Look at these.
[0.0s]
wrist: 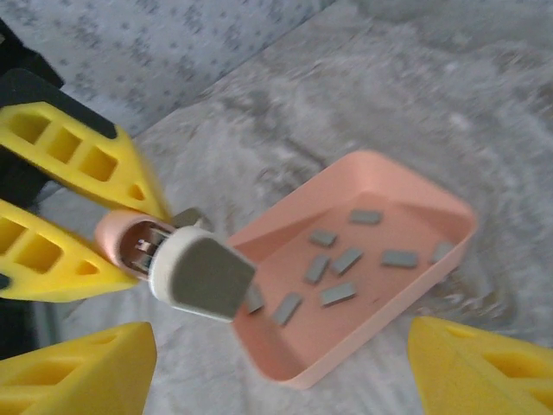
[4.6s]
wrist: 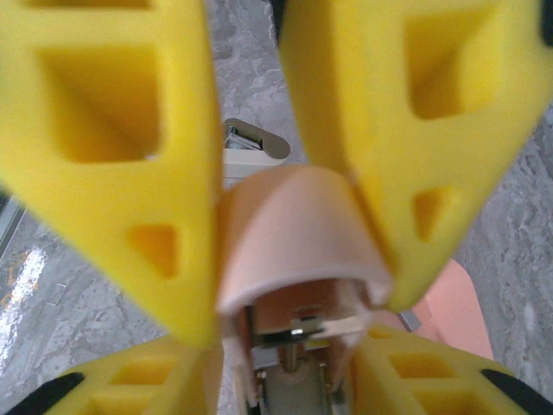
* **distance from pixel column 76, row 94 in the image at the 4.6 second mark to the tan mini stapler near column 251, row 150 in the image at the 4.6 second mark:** 0.27 m
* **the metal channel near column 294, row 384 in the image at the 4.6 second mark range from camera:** 0.08 m
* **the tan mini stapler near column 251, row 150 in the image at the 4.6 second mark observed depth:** 0.30 m
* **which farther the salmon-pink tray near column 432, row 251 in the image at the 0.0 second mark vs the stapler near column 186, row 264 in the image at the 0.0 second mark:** The salmon-pink tray
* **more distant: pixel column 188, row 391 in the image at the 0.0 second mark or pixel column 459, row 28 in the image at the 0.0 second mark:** Pixel column 459, row 28 in the image at the 0.0 second mark
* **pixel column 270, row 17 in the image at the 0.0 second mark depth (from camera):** 0.71 m
